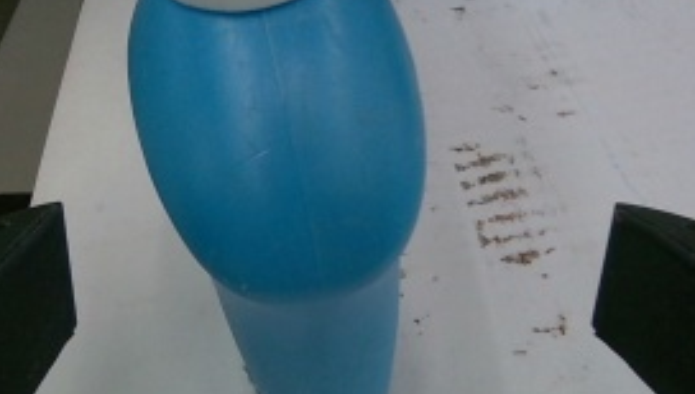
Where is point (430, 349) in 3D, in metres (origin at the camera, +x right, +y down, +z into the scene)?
(0.033, 0.062, 0.232)

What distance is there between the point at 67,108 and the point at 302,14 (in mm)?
288

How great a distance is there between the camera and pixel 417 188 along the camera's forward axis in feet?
0.32

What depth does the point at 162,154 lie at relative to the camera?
3.54 inches

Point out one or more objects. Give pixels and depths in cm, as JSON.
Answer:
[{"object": "bottle", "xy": [282, 180], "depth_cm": 8.5}]

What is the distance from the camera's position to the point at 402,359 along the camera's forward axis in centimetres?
23.0

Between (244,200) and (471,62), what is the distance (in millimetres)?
275

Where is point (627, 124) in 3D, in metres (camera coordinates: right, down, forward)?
(0.143, -0.038, 0.303)

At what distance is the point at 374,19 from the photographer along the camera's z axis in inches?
3.57

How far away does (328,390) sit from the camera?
13.9cm

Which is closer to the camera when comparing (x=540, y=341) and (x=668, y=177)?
(x=540, y=341)

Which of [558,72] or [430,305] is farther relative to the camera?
[558,72]

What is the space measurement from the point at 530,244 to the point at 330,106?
0.20 metres

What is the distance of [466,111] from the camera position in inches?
12.24

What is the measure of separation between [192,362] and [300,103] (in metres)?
0.18

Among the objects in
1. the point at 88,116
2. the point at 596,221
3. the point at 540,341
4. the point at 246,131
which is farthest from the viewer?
the point at 88,116

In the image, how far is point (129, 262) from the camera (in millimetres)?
256

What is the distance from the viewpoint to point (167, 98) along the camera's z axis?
87 mm
